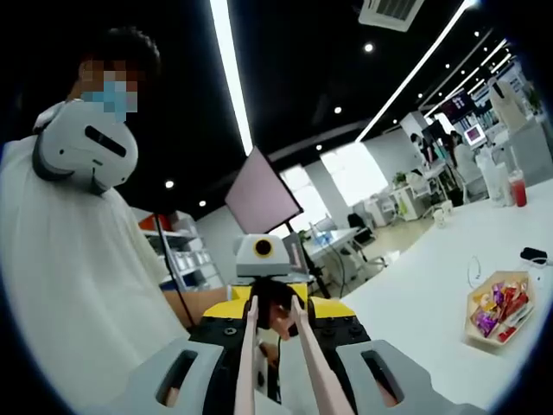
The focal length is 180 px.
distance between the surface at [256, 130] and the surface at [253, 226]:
2.71 m
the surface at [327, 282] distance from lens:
3.06 m
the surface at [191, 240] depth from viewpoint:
3.21 m
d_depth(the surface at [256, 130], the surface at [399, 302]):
2.77 m
